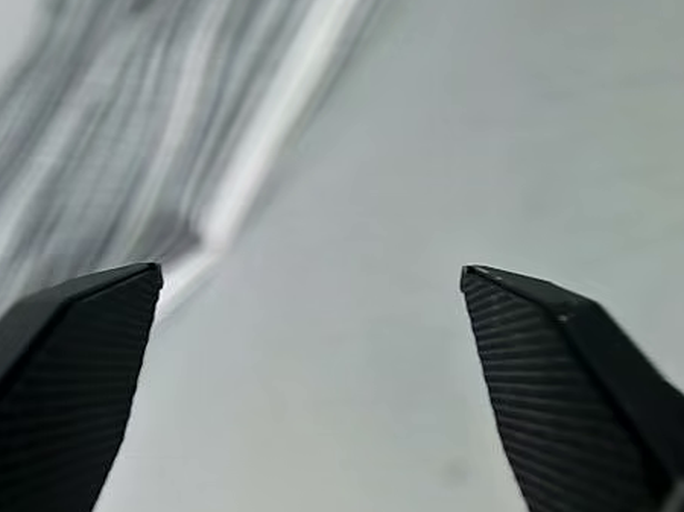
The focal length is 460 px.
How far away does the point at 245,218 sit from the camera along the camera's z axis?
0.211 metres

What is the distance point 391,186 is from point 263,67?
89 millimetres

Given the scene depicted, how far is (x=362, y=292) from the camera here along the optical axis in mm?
180

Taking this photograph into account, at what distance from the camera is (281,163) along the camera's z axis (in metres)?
0.208

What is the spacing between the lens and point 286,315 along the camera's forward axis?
0.193 meters

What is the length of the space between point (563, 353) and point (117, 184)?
244 millimetres

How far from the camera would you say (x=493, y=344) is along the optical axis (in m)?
0.091

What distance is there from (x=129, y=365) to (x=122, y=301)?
0.48 inches

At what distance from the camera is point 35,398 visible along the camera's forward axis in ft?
0.196

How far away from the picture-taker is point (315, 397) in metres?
0.179

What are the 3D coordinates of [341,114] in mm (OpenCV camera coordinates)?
(0, -61, 199)

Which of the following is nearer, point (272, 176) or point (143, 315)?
point (143, 315)

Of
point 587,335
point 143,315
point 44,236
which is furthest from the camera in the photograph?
point 44,236

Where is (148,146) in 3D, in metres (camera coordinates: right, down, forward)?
(-0.104, -0.059, 0.242)

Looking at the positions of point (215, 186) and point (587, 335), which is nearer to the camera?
point (587, 335)

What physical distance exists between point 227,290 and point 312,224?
0.169 feet

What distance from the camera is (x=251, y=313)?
0.660 ft

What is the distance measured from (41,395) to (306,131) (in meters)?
0.165

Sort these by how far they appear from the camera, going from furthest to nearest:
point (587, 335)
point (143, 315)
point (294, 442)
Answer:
point (294, 442), point (143, 315), point (587, 335)

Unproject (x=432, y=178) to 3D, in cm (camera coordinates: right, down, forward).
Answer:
(3.4, -2.9, 17.6)

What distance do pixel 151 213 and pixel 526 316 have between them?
204 millimetres

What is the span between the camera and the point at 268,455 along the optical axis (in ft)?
0.600

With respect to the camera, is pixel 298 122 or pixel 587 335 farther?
pixel 298 122
